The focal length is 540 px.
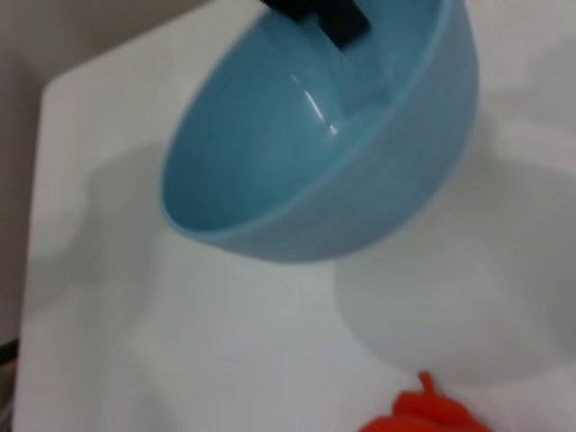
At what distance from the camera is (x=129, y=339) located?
356 millimetres

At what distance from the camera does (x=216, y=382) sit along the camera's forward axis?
1.026ft

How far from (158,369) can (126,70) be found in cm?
36.8

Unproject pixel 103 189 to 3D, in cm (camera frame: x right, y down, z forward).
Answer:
(-16.3, -2.4, 46.7)

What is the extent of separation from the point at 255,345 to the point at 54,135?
1.165 ft

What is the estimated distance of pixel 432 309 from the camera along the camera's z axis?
293mm

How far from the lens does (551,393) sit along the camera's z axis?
0.248m

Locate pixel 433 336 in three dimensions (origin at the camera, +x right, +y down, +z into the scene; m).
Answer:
(0.072, 0.062, 0.283)

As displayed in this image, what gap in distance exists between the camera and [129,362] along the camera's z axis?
34.5 cm

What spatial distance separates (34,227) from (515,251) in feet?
1.251

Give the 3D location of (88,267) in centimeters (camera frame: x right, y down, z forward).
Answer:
(-15.5, 3.8, 41.3)

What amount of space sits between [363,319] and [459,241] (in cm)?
7.2

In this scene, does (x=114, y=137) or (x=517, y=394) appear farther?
(x=114, y=137)

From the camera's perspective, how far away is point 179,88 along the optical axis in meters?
0.528

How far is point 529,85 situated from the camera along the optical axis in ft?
1.227

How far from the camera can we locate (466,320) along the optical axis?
282 millimetres

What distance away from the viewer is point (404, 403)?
260 millimetres

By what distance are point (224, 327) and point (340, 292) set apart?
7.5cm

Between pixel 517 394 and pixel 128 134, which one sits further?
pixel 128 134

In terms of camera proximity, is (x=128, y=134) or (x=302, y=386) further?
(x=128, y=134)

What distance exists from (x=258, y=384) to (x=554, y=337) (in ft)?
0.503
